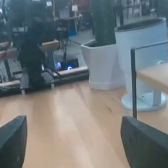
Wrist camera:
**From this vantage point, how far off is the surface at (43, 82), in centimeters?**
74.5 centimeters

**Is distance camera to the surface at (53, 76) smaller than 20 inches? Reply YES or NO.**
NO

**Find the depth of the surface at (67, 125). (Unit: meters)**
0.486 meters

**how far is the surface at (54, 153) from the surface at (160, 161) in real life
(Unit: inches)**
13.4 inches

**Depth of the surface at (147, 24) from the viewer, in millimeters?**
521 millimeters

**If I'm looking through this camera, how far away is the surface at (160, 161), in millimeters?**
74 millimeters

